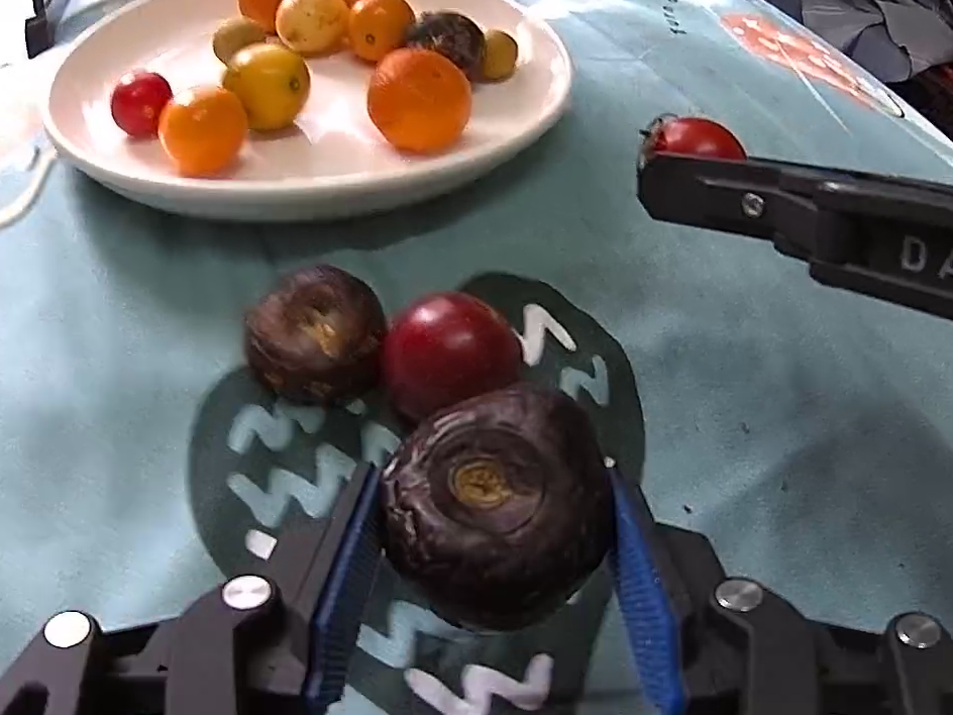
Query: Using a depth slice that isolates whichever of the red plum and the dark wrinkled fruit at pixel 498,521 is nearer, would the slice exclude the dark wrinkled fruit at pixel 498,521? Answer in JSON.
Result: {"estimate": "no"}
Query: Viewing this photo on a small screen that starts at the top and scrolls down, which of the dark wrinkled fruit at pixel 498,521 or the red plum comes into view last? Answer in JSON.
Result: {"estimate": "the dark wrinkled fruit"}
Query: Suppose the picture is drawn on a screen starting at its bottom row. Which shows up first, the red plum or the dark wrinkled fruit at pixel 498,521? Answer in JSON.
Result: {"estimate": "the dark wrinkled fruit"}
Query: If an editor dragged the two together until they overlapped, respecting occlusion by depth, which of the red plum or the dark wrinkled fruit at pixel 498,521 would stay fully visible? Answer in JSON.
Result: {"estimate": "the dark wrinkled fruit"}
